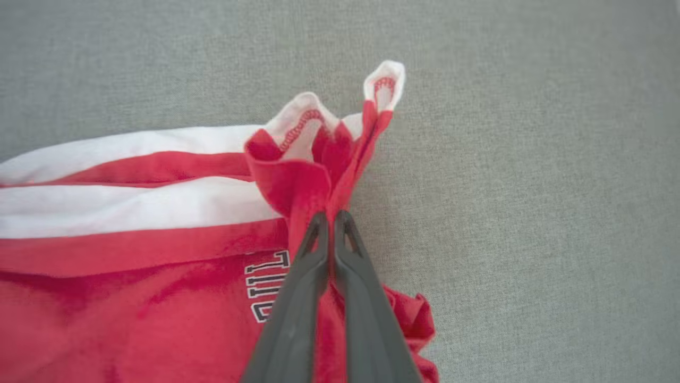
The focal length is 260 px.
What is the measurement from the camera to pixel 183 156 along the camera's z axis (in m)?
0.153

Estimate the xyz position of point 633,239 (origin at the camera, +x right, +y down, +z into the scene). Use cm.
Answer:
(20.7, 2.0, 17.4)

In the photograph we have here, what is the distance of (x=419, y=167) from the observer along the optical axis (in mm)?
167

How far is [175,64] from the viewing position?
16.5 cm

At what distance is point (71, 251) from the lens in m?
0.136

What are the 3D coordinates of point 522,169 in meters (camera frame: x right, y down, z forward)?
(0.121, -0.028, 0.171)

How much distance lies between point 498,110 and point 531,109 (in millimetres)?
25

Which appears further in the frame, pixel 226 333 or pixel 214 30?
pixel 214 30

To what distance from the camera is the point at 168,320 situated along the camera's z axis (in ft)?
0.481

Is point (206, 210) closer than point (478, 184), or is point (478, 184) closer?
point (206, 210)

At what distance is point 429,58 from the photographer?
6.80 inches

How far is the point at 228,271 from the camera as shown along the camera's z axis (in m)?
0.152

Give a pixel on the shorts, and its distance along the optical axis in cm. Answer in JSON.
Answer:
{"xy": [132, 318], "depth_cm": 14.4}

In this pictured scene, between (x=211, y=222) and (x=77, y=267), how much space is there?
0.254ft

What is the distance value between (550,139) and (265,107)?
0.191 metres

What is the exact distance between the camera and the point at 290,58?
6.63 inches

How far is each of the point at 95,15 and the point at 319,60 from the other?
16.1 cm
